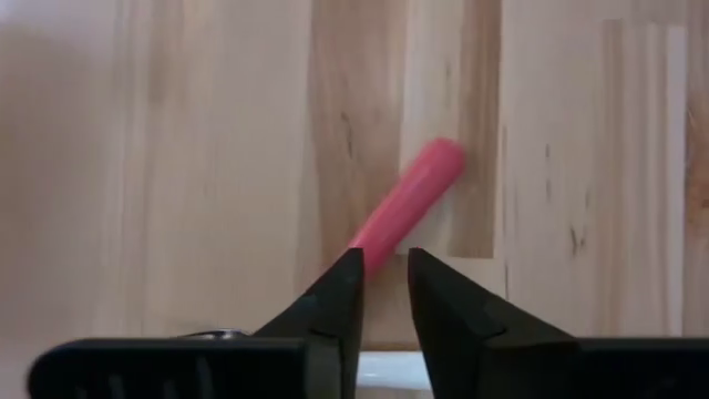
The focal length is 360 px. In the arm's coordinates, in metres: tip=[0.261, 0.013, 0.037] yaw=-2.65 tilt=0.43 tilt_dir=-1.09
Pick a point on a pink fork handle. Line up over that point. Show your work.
Pink fork handle: at (404, 207)
Going straight down, the gripper lands at: (381, 257)
Gap right in the image ≈ 0.010 m
Gap up in the image ≈ 0.021 m
Image right, in the arm's axes = (cos(yaw), sin(yaw)) = (cos(-2.65), sin(-2.65)) = (-0.882, -0.472)
Image up, in the arm's axes = (-sin(yaw), cos(yaw)) = (0.472, -0.882)
Move = gap right · image right + gap up · image up = 0.010 · (-0.882, -0.472) + 0.021 · (0.472, -0.882) = (0.001, -0.023) m
New position = tip + move = (0.261, 0.013) + (0.001, -0.023) = (0.262, -0.010) m
Length of the move = √(0.001² + (-0.023)²) = 0.023 m
Already lined up (within 0.02 m)? 0.023 ≥ 0.02, so no
